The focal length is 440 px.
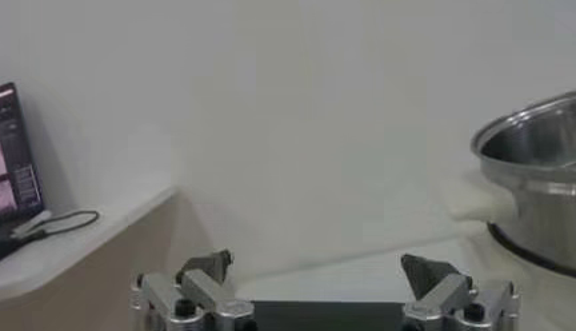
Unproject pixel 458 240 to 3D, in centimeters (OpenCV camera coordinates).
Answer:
(26.9, 11.9, 68.7)

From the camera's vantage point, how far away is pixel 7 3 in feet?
2.601

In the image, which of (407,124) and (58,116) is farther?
(58,116)

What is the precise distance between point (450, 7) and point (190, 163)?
0.493 meters

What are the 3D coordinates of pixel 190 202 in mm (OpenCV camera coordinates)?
(-176, 66, 797)

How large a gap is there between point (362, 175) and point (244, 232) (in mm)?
234

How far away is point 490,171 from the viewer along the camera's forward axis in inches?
12.65

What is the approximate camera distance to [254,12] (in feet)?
2.294

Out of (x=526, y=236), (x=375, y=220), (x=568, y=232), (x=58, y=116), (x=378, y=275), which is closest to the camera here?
(x=568, y=232)

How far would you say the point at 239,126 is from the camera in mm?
746

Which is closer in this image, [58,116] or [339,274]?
[339,274]

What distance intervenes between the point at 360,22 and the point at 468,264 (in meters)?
0.392

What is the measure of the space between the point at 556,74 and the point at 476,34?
12.7 cm

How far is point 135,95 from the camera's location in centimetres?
77.6

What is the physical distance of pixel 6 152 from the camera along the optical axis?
815 mm

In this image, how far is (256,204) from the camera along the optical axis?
77.2 centimetres

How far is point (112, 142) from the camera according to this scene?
0.805 m

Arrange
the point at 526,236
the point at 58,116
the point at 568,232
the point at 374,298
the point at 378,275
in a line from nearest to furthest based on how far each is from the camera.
the point at 568,232
the point at 526,236
the point at 374,298
the point at 378,275
the point at 58,116

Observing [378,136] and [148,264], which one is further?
[148,264]

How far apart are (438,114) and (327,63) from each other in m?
0.189

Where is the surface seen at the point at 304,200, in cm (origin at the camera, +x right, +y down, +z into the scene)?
(2.9, 6.0, 75.1)

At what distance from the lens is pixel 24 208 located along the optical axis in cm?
81.4

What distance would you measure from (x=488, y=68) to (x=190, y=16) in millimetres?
479
